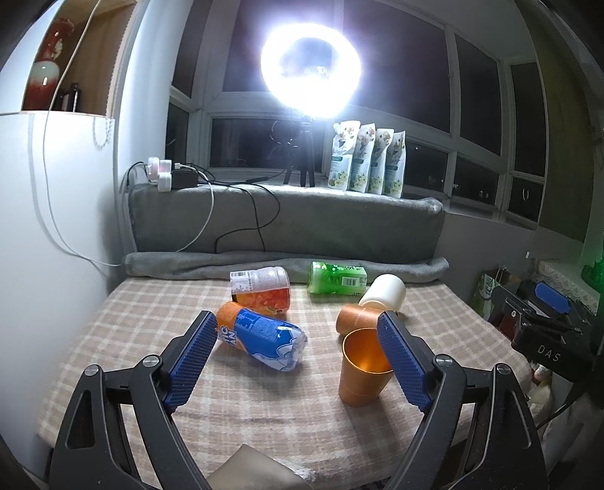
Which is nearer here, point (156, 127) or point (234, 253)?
point (234, 253)

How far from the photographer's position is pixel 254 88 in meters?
1.029

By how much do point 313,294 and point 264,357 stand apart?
23.3cm

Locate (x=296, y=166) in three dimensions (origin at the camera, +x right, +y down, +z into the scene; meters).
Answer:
(-0.002, -0.221, 0.582)

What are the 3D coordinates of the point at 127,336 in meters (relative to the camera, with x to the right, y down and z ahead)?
(-0.286, 0.144, 0.293)

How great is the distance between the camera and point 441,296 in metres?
0.494

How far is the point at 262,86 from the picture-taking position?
1032 millimetres

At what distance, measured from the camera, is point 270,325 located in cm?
29.1

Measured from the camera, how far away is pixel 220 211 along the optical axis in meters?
0.502

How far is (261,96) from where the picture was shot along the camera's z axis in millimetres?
1036

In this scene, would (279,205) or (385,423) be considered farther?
(279,205)

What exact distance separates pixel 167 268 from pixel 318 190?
1.297 ft

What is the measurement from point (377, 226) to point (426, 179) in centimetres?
112.0

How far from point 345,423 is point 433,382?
21.8cm

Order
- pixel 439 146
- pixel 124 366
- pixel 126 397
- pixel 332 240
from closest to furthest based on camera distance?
pixel 126 397
pixel 124 366
pixel 332 240
pixel 439 146

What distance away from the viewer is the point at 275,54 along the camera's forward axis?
1.461 feet

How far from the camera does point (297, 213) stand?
0.525m

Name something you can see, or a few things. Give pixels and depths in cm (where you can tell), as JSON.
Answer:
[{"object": "orange cup", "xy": [361, 373], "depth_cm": 20.5}, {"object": "ring light", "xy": [312, 72]}, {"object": "checked blanket", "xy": [125, 332], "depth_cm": 30.1}]
